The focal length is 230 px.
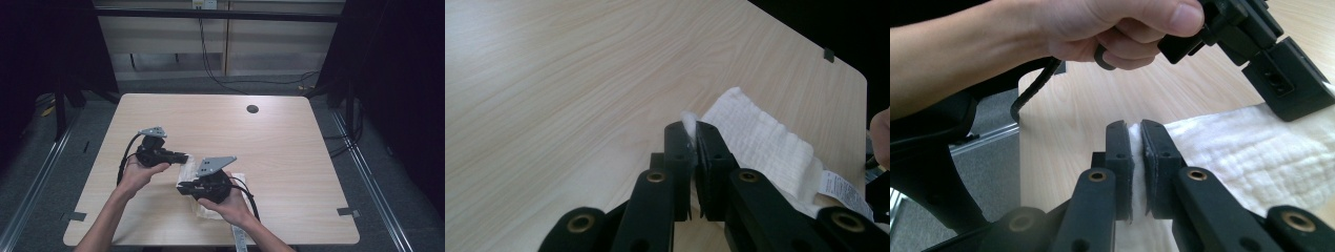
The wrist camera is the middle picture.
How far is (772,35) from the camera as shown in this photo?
0.431m

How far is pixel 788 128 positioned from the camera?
0.295m

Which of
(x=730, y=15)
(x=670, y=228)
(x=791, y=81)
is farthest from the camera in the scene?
(x=730, y=15)

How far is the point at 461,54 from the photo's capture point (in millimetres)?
217

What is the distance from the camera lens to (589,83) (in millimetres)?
243

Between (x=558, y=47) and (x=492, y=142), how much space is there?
0.128 meters

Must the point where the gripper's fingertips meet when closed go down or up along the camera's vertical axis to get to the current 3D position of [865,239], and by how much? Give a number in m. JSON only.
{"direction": "down", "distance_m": 0.017}

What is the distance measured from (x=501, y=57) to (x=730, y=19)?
0.364 metres

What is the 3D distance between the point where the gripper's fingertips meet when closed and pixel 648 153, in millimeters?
109

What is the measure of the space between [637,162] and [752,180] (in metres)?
0.150

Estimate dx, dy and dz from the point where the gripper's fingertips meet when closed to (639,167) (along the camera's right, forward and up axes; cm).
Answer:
(-3.5, 9.4, -3.0)

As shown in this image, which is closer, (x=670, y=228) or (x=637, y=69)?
(x=670, y=228)

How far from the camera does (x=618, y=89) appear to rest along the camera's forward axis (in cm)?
25.0

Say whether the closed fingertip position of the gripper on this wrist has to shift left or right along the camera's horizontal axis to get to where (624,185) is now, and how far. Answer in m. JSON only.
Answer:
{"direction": "left", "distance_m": 0.047}

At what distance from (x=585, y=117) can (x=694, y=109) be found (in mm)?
120

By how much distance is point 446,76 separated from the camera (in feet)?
0.661

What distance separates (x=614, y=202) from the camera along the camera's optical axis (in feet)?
0.606

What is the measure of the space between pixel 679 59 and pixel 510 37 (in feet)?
0.648

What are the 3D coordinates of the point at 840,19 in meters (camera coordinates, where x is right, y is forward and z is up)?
(0.394, 0.517, 0.244)

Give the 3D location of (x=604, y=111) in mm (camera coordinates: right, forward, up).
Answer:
(-64, 229, 14)

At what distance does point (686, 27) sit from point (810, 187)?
281 millimetres

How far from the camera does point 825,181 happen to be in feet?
0.859

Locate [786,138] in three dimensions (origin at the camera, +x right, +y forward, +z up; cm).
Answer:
(14.8, 28.3, -1.5)

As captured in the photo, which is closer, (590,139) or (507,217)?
(507,217)

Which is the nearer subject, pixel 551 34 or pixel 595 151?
pixel 595 151

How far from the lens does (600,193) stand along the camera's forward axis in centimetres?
18.5

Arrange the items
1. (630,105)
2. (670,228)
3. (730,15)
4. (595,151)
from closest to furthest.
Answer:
(670,228), (595,151), (630,105), (730,15)
